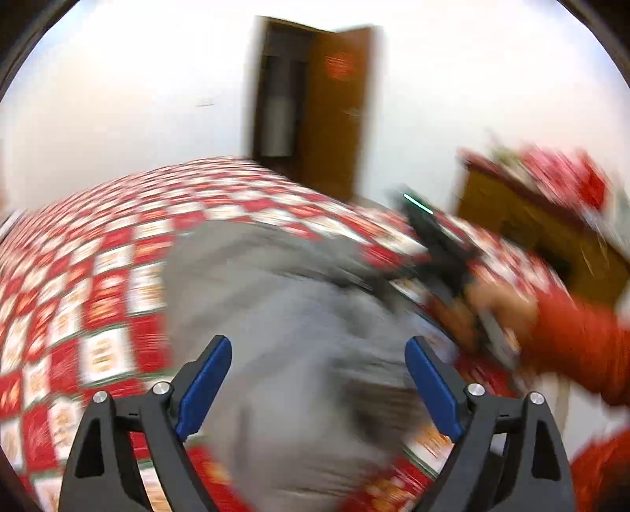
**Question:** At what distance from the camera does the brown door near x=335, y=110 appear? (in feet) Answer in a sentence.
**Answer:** The brown door near x=335, y=110 sits 7.0 feet from the camera.

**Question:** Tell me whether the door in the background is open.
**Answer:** Yes, the door is standing open.

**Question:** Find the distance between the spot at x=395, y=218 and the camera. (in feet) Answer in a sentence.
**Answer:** Judging by eye, the spot at x=395, y=218 is 1.9 feet from the camera.

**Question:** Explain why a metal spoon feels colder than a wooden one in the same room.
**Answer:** Metal conducts heat away from your hand faster than wood does.

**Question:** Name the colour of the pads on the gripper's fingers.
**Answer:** Blue

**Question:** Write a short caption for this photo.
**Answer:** Gripper over a patterned bed

